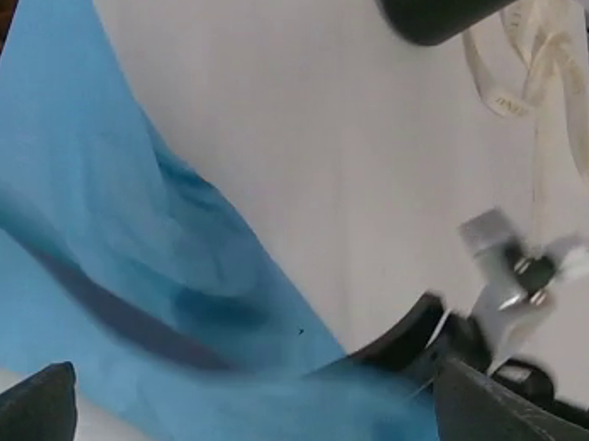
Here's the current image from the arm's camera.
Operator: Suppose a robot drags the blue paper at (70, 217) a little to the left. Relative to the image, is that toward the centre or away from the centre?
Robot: away from the centre
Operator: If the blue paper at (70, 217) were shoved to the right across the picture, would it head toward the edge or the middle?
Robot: the middle
